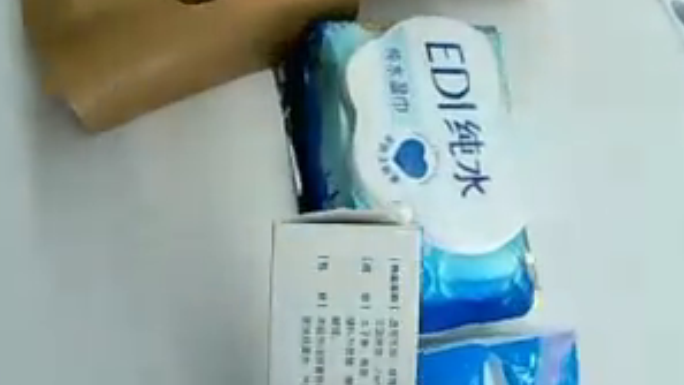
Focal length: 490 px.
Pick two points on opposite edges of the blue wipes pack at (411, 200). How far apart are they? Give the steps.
Actual size ≈ 13.1 cm
Edge pixels: (386, 30), (432, 333)
Apparent size = √((432 − 386)² + (333 − 30)²) = 306 px
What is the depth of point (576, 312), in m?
0.24
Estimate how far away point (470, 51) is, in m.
0.21
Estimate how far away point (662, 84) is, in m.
0.30
